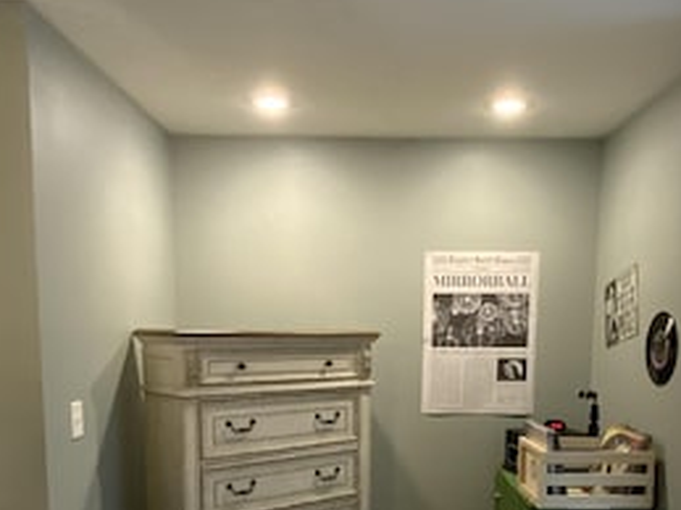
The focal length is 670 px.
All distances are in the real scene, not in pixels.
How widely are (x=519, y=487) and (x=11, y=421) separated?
2039mm

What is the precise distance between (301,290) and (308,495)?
1133 millimetres

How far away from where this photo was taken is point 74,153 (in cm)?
252

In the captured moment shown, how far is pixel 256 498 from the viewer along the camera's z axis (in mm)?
2743

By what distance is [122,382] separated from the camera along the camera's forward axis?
9.38 feet

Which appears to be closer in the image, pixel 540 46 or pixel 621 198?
pixel 540 46

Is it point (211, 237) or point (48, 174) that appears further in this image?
point (211, 237)

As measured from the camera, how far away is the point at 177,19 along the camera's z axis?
2.36 m

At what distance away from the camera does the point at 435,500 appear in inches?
134

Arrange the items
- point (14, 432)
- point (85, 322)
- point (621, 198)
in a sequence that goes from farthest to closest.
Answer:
1. point (621, 198)
2. point (85, 322)
3. point (14, 432)

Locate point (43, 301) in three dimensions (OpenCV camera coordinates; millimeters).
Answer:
(-928, 176, 2186)

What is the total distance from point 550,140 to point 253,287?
1724 millimetres

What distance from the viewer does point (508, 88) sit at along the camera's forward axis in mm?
2889

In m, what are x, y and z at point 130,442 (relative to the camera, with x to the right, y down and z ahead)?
(-0.93, 0.86, 2.91)

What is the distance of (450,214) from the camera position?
3.61 m

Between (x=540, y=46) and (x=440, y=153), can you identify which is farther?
(x=440, y=153)

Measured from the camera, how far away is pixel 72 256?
2.43 meters

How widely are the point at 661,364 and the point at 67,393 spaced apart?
2.25 metres

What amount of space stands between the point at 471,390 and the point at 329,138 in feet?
4.93

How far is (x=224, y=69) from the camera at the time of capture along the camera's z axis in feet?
9.08

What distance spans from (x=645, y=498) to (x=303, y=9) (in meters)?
2.19

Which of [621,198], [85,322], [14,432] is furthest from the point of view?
[621,198]

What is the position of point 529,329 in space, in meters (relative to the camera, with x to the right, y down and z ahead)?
(1.01, 0.43, 3.49)
